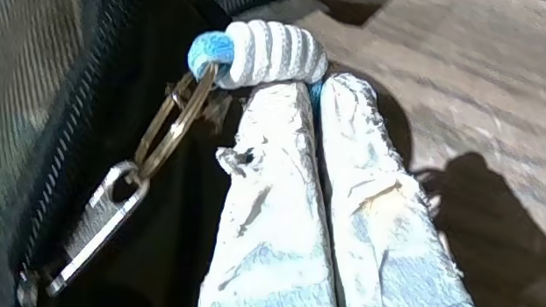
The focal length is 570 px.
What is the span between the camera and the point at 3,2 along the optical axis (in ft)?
0.392

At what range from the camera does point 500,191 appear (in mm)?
222

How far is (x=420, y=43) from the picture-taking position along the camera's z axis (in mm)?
241

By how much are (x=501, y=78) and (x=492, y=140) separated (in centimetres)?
2.5

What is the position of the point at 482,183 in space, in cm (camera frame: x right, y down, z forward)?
(8.2, 1.1, 22.5)

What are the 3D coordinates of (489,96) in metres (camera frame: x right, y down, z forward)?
(0.086, -0.023, 0.227)

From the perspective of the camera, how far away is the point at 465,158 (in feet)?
0.752

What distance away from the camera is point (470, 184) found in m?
0.227

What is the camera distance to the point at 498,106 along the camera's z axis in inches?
8.88

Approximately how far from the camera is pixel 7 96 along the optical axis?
0.114 metres

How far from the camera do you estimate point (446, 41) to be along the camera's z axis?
0.776 feet

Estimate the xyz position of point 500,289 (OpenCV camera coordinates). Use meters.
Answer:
(0.086, 0.051, 0.218)

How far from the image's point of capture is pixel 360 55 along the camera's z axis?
0.828ft
